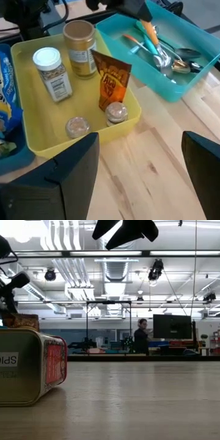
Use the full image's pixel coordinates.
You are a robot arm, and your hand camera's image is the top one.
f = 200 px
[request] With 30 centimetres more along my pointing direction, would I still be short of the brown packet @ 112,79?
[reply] nope
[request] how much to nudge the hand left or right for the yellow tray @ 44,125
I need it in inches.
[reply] Something like 6.6 inches left.
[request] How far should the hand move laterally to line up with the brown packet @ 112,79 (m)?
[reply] 0.034 metres left, more or less.
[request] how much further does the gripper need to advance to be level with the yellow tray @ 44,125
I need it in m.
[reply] 0.249 metres more.
